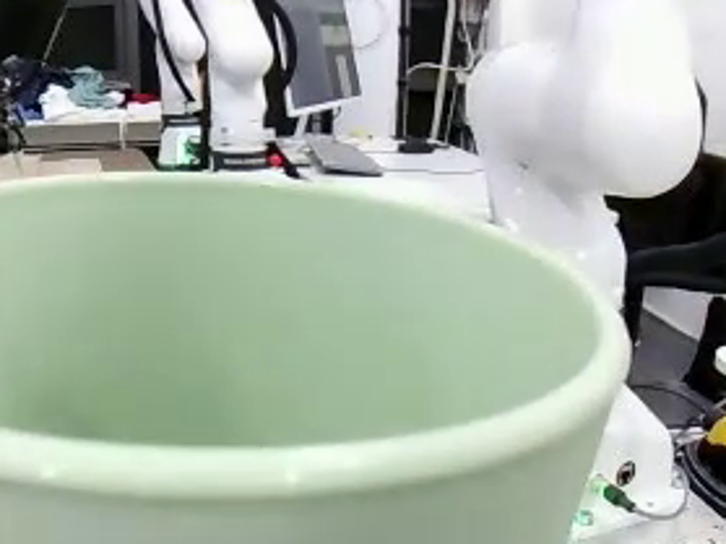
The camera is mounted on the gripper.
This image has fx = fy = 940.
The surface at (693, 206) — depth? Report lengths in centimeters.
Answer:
260.3 cm.
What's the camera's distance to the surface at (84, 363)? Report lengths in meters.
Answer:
0.124 m.
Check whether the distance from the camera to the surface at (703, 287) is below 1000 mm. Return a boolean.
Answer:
False
